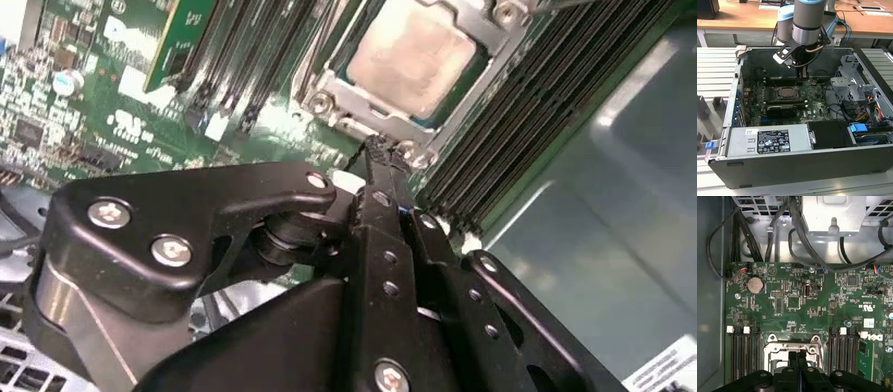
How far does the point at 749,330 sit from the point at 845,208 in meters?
0.16

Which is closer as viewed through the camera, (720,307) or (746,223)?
(720,307)

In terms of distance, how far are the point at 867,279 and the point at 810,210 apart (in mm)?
124

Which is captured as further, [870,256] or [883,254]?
[870,256]

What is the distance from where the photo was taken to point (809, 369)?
11.4 centimetres

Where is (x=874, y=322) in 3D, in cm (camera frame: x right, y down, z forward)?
(10.0, 3.6, 20.8)

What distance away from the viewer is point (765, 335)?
207 mm

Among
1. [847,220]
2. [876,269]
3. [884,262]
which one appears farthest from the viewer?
[884,262]

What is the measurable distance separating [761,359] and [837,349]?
97 millimetres

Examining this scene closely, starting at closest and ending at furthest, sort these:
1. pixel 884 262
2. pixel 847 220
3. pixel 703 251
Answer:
pixel 847 220 < pixel 703 251 < pixel 884 262

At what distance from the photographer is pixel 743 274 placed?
0.21 meters

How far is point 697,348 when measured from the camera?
0.495 ft

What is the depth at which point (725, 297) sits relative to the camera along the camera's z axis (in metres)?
0.21

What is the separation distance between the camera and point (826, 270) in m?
0.21

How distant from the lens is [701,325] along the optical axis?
157 millimetres

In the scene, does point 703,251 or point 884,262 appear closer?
point 703,251

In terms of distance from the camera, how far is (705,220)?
0.530 ft

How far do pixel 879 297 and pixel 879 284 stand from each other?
16 millimetres

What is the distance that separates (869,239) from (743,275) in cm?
17.4

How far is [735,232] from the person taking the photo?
0.22 metres

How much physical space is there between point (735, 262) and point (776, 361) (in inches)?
5.38

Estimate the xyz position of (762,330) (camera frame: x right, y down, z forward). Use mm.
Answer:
(-42, 48, 207)

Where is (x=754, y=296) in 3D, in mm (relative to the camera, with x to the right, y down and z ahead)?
(-52, 3, 207)
